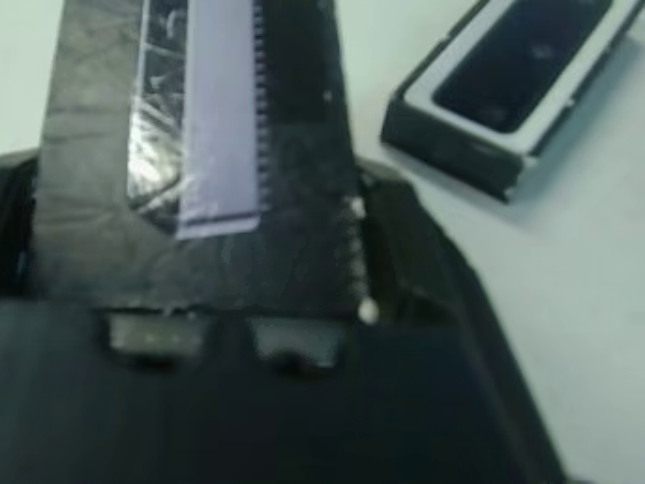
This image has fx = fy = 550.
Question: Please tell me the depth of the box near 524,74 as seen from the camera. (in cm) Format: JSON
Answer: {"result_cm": 21.9}

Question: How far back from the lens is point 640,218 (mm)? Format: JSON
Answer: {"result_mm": 221}

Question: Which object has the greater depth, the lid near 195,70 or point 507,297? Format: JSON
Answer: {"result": "point 507,297"}

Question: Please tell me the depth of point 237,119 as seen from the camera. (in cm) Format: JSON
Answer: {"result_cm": 9.5}

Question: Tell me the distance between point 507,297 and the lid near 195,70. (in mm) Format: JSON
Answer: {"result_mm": 140}

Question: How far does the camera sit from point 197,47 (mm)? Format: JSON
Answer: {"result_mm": 100}

